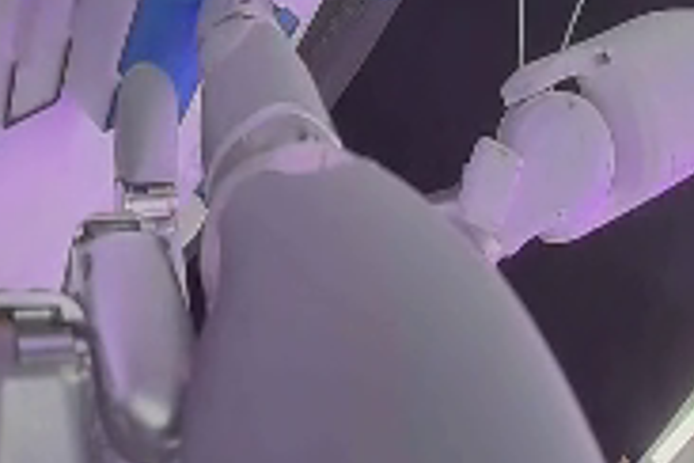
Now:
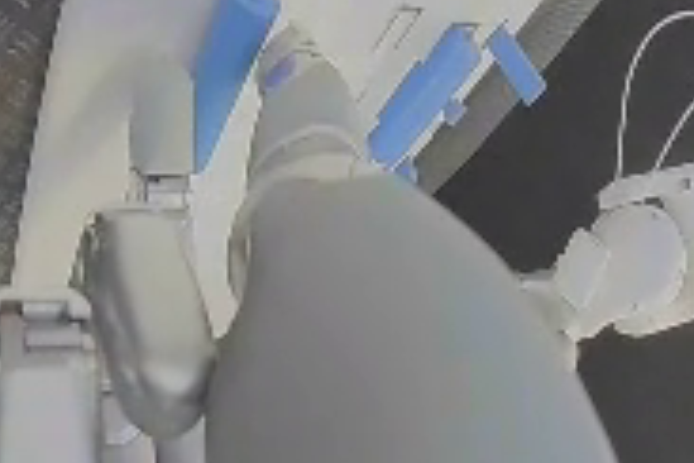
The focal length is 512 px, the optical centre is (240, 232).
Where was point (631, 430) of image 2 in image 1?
[566, 308]
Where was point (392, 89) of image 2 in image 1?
[125, 9]
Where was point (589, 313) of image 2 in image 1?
[508, 229]
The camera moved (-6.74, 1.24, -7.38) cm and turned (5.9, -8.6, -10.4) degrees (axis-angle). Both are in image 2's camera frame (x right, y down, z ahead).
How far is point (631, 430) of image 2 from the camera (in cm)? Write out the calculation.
In image 1: (566, 308)
Lens distortion: too large to triangulate
Estimated depth ≈ 95.7 cm
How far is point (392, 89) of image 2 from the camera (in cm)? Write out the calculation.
In image 1: (125, 9)
Lens distortion: too large to triangulate
Estimated depth ≈ 20.9 cm
